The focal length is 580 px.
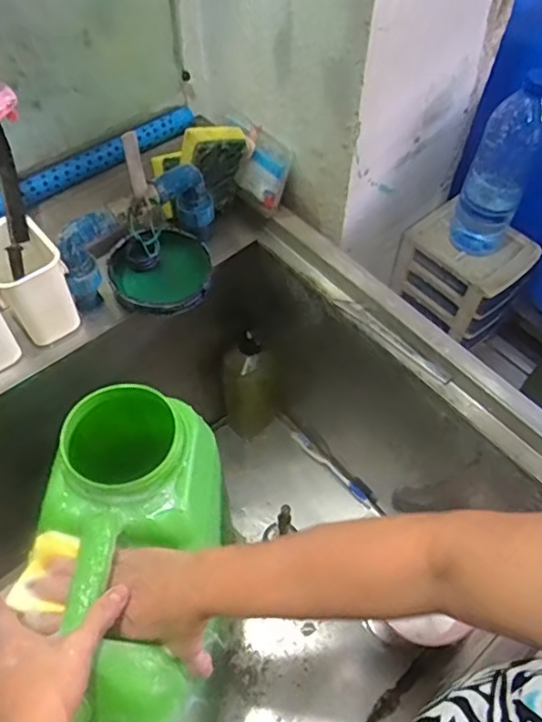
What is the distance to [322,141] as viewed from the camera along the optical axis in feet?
2.21

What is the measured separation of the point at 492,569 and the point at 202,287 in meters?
0.48

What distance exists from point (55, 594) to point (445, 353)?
0.46 meters

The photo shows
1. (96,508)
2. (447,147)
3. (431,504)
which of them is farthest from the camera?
(431,504)

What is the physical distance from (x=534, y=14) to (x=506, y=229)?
315 mm

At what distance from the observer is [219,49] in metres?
0.73

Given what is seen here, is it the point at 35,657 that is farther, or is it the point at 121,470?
the point at 121,470

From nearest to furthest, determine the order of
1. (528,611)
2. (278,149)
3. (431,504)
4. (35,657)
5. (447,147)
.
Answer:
(528,611) < (35,657) < (278,149) < (447,147) < (431,504)

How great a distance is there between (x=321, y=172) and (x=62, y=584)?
52.8 centimetres

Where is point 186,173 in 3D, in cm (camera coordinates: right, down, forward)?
(-9.5, -21.2, 67.3)

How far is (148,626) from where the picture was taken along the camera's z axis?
19.09 inches

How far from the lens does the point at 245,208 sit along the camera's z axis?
2.594ft

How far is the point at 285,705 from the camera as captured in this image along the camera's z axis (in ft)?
2.66

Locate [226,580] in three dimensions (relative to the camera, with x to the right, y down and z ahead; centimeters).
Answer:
(-3.5, 17.4, 45.2)

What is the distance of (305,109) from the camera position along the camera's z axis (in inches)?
26.18

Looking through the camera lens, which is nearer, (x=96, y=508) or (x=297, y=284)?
(x=96, y=508)

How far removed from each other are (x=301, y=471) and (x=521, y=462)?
47.8 cm

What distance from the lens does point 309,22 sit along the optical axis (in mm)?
589

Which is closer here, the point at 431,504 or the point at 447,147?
the point at 447,147

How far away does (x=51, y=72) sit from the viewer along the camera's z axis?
0.64m

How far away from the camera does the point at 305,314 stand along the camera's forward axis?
786 millimetres

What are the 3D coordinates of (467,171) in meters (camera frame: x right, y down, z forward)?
(0.270, -0.259, 0.795)

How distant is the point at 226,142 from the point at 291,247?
14.6 centimetres
